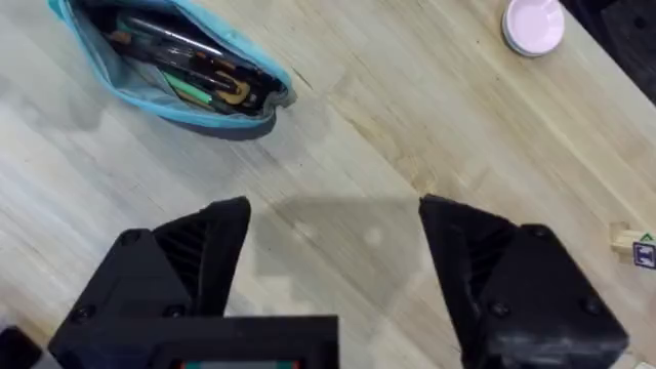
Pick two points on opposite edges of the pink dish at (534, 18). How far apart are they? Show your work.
Physical span ≈ 7.8 cm
Opposite edges: (504, 28), (564, 28)
Span in the image = 564 - 504 = 60 px
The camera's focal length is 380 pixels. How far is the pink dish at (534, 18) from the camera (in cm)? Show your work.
Depth = focal length · physical span / span in the image = 380 · 7.8 / 60 = 49.4 cm
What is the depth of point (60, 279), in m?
0.404
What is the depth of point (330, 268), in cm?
44.1
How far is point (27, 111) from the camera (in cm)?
40.4
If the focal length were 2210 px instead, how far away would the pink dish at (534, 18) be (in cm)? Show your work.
Depth = focal length · physical span / span in the image = 2210 · 7.8 / 60 = 287.3 cm
